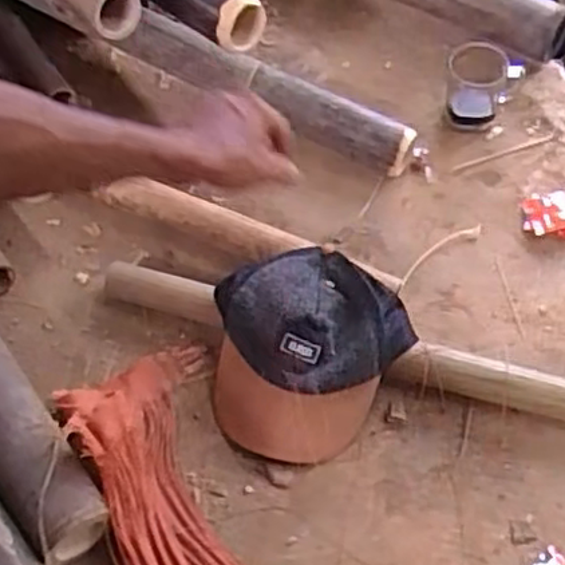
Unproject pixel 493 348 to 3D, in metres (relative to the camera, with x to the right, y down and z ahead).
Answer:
(0.232, 0.073, 0.932)

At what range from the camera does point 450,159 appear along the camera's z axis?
1.088 m

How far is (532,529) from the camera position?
0.810m

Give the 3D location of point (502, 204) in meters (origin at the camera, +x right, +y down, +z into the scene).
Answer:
(0.270, -0.095, 1.049)

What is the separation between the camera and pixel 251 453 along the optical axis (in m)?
0.858

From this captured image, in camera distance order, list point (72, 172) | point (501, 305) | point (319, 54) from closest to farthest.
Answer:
point (72, 172) → point (501, 305) → point (319, 54)

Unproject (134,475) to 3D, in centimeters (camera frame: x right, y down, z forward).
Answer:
(-14.7, 19.3, 84.2)

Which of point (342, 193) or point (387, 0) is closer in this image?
point (342, 193)

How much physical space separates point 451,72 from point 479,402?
1.355ft

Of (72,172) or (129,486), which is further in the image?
(129,486)

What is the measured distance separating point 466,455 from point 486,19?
0.602 meters

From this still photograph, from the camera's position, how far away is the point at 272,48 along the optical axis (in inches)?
47.29

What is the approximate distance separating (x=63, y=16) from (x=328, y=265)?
0.530m

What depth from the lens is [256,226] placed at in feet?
3.171

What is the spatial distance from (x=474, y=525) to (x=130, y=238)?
0.507m

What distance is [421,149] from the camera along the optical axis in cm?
108.6

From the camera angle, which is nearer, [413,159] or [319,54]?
[413,159]

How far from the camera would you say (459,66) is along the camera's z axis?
1.094m

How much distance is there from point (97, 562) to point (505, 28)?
0.822m

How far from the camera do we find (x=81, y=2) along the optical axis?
3.093ft

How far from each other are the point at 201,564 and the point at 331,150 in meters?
0.525

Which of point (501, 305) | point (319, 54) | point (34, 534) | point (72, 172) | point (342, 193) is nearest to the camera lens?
point (72, 172)

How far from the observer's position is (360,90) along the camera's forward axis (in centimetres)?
114.6
